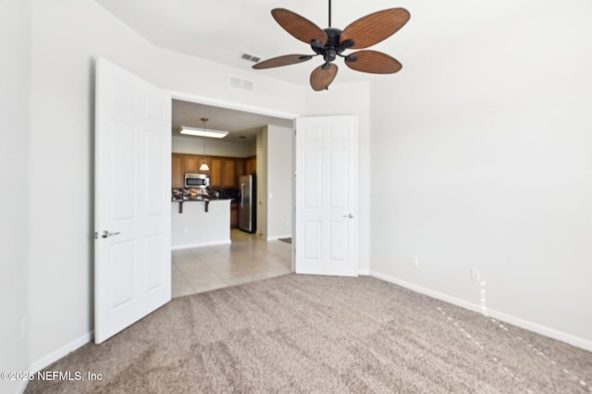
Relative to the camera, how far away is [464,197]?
9.21 feet

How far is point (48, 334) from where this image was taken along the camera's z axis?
1.90m

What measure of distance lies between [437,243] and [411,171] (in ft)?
3.08

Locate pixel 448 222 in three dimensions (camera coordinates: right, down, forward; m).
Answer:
(1.73, 0.29, 2.96)

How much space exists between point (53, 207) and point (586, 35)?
14.2 ft

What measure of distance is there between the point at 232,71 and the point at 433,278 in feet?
11.9

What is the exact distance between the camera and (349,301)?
9.64 ft

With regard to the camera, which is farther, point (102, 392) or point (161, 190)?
point (161, 190)

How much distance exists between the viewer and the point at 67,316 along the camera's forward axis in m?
2.04

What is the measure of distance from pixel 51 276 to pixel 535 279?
3974mm

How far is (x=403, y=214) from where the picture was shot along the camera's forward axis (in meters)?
3.43

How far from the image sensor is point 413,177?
3.31m

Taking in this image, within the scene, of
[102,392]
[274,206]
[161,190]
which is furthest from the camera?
[274,206]

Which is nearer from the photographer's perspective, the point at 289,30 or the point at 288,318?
the point at 289,30

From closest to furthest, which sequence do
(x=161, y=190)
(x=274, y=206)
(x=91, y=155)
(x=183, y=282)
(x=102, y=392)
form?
(x=102, y=392)
(x=91, y=155)
(x=161, y=190)
(x=183, y=282)
(x=274, y=206)

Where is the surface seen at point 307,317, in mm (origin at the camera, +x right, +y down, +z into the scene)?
(114, 1187, 2562)

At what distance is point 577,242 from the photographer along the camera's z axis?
6.93ft

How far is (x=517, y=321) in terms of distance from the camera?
2422mm

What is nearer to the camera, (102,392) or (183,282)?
(102,392)

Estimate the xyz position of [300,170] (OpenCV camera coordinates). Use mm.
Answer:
(63, -402, 3975)

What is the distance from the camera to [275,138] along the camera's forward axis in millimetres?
6613

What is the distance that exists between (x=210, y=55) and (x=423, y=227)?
10.9 ft

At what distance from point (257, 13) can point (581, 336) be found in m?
3.85
